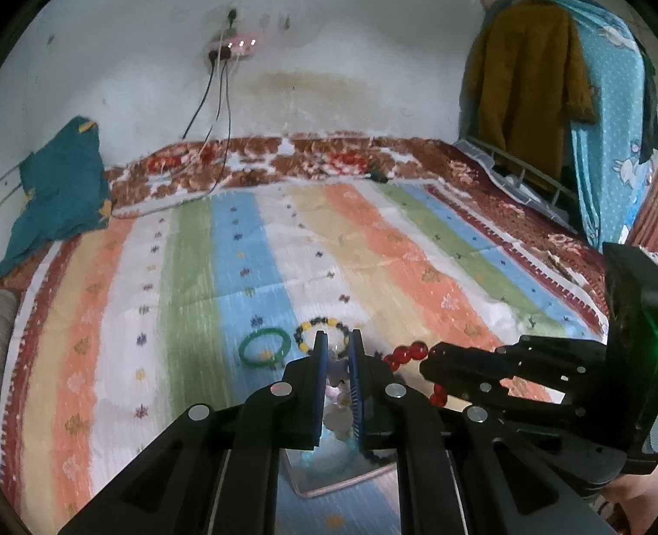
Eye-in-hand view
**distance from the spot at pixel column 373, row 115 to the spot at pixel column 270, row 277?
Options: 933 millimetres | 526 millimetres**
933 millimetres

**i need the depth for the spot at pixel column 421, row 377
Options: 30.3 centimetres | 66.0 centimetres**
30.3 centimetres

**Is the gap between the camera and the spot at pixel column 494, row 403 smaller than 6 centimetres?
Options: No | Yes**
No

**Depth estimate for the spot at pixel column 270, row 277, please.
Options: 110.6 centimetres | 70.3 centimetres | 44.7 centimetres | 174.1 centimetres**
44.7 centimetres

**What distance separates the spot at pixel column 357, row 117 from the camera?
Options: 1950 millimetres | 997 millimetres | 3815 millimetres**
997 millimetres

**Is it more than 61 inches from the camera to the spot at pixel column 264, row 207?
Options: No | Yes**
No

